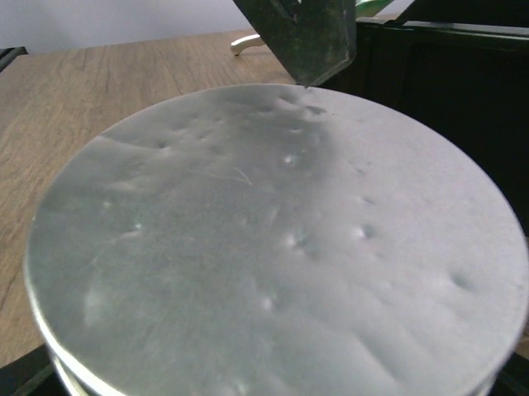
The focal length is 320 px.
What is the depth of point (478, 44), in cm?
10.5
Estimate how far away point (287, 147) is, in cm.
6.8
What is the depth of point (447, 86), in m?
0.119
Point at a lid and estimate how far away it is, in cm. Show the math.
Pixel: (250, 239)
Edges: (29, 240), (523, 240)
Apparent size = 523 − 29 = 494 px
Actual size ≈ 7.4 cm
Distance = focal length × actual size / apparent size = 320 × 7.4 / 494 = 4.8 cm
